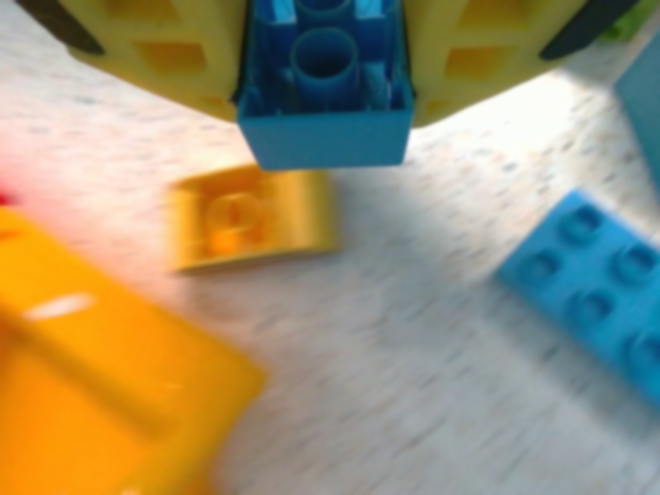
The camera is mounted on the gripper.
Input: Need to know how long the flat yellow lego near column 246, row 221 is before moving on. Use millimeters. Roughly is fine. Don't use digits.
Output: fifty-eight millimetres
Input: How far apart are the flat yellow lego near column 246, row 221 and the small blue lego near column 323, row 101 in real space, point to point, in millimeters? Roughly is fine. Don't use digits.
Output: sixty-one millimetres
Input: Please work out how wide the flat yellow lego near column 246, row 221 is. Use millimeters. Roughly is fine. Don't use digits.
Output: thirty-one millimetres
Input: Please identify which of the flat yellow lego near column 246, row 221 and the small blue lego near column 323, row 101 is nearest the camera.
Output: the small blue lego
